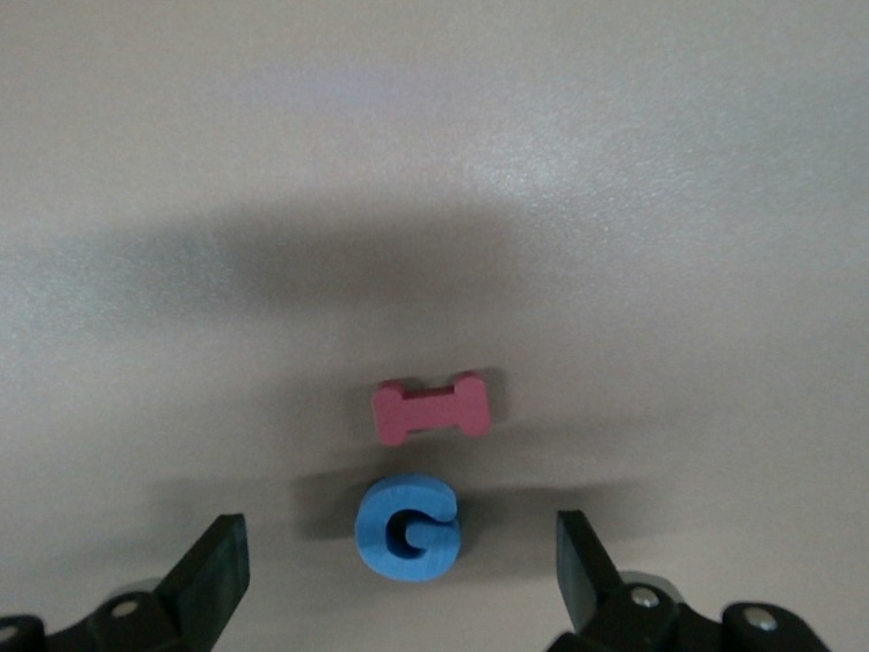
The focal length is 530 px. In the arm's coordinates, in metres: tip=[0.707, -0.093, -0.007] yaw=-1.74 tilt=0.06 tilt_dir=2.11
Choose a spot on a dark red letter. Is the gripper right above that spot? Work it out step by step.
Dark red letter: at (432, 409)
Where the gripper would land: (402, 519)
Error right in the image ≈ 0.010 m
Error up in the image ≈ 0.038 m
Image right, in the arm's axes = (cos(yaw), sin(yaw)) = (cos(-1.74), sin(-1.74)) = (-0.168, -0.986)
Image up, in the arm's axes = (-sin(yaw), cos(yaw)) = (0.986, -0.168)
Move = error right * image right + error up * image up = 0.010 * (-0.168, -0.986) + 0.038 * (0.986, -0.168) = (0.036, -0.016) m
Goal = tip + move = (0.707, -0.093) + (0.036, -0.016) = (0.743, -0.109) m
Distance to move = sqrt(0.036^2 + (-0.016)^2) = 0.039 m
Lined up (within 0.02 m)? 0.039 >= 0.02, so no
